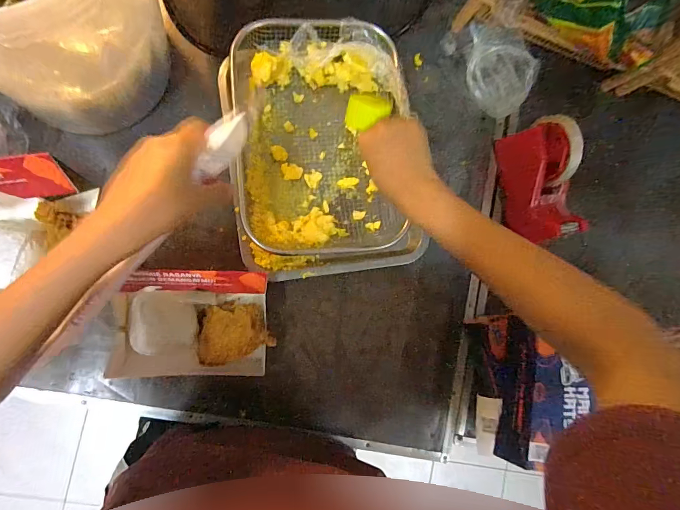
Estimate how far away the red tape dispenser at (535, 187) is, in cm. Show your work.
Endpoints: (542, 117), (542, 243)
Real size ≈ 17.3 cm
Apparent size = 243 - 117 = 126 px
Focal length ≈ 370 px
Depth = focal length * real size / apparent size = 370 * 17.3 / 126 = 50.8 cm
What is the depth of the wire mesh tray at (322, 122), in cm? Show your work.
Endpoints: (315, 20), (315, 255)
Real size ≈ 30.7 cm
Apparent size = 255 - 20 = 235 px
Depth = focal length * real size / apparent size = 370 * 30.7 / 235 = 48.3 cm
